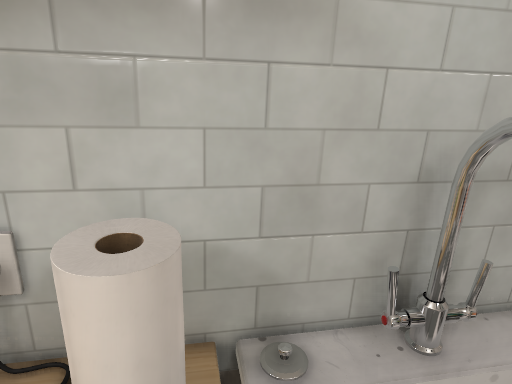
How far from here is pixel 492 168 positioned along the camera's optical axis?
20.91 inches

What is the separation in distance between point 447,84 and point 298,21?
21.7 cm

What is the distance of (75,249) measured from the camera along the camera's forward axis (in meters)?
0.316

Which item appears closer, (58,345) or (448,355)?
(58,345)

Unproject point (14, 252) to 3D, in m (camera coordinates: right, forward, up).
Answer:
(-0.285, 0.429, -0.071)

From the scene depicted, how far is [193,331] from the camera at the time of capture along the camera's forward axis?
0.524 m

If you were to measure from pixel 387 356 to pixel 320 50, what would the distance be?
1.410ft

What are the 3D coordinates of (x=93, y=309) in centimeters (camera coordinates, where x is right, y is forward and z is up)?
(-13.0, 29.0, -9.4)

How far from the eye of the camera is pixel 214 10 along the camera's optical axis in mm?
389

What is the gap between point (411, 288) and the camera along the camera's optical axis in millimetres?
579

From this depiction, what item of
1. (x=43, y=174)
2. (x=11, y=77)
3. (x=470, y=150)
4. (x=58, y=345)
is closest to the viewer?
(x=11, y=77)

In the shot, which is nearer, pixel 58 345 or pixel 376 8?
pixel 376 8

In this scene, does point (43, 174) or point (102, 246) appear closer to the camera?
point (102, 246)

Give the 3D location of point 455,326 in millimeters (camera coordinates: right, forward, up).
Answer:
(325, 592, -219)

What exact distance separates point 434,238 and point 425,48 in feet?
0.907

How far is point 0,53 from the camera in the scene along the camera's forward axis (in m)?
0.364

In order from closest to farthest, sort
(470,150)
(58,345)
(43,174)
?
(43,174) < (470,150) < (58,345)

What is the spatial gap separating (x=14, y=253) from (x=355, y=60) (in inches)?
18.37

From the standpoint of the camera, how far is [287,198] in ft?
1.581

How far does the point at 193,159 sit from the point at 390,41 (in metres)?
0.277

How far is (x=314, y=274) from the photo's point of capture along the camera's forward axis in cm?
53.2

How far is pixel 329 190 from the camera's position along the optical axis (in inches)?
19.30

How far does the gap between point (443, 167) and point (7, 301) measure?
1.980 feet
